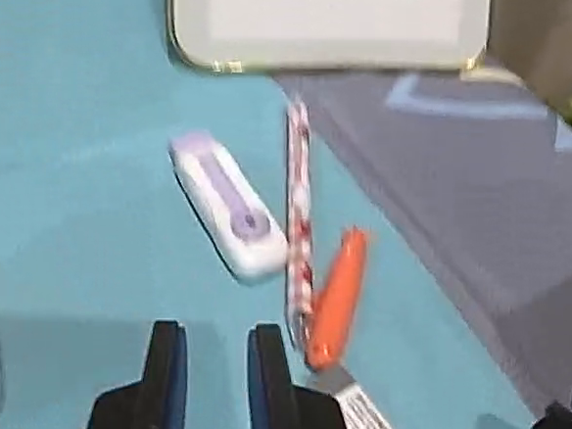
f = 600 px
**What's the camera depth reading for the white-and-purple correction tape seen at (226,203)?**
The white-and-purple correction tape seen at (226,203) lies at roughly 25 centimeters from the camera.

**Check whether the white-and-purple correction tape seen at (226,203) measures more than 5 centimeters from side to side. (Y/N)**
N

